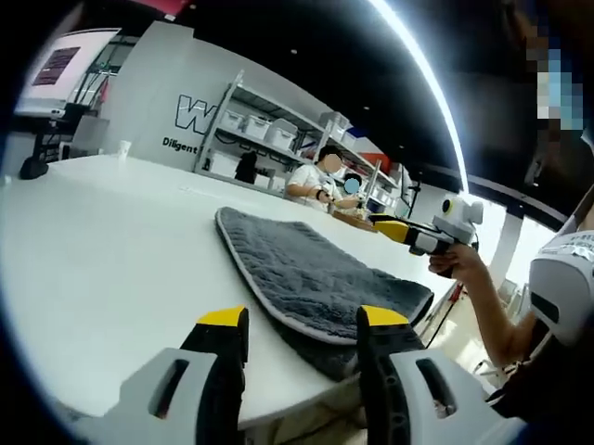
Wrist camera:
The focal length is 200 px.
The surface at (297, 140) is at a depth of 3311 mm.
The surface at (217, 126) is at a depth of 1912 mm.
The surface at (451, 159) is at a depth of 3589 mm.
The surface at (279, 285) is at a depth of 181 mm.
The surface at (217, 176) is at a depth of 2226 mm.
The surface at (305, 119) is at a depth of 2578 mm.
